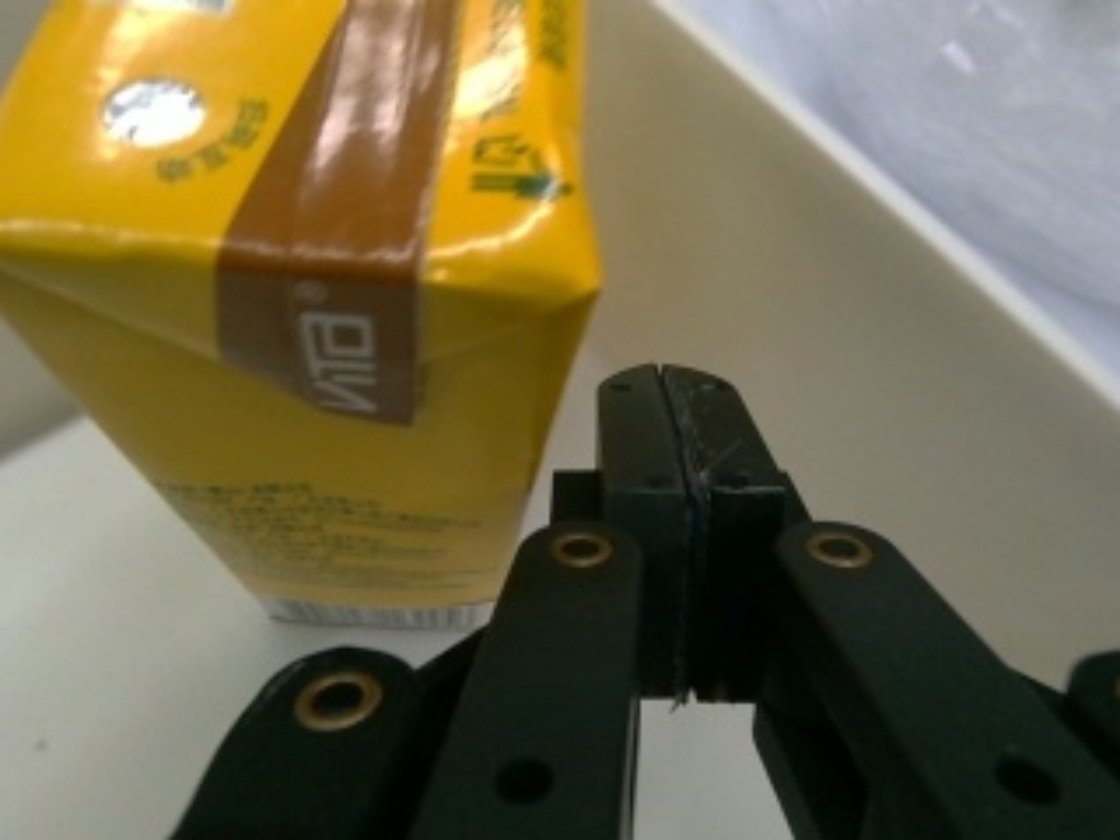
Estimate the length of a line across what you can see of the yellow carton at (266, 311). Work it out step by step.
True size ~ 4.0 cm
Opposite edges: (1, 311), (589, 311)
Apparent size = 589 - 1 = 588 px
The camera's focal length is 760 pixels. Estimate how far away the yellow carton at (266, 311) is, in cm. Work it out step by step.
Distance = focal length * true size / apparent size = 760 * 4.0 / 588 = 5.2 cm
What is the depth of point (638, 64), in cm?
11.6
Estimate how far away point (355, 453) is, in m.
0.073
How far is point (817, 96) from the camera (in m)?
0.225
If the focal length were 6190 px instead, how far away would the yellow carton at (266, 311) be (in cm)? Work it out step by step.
Distance = focal length * true size / apparent size = 6190 * 4.0 / 588 = 42.1 cm
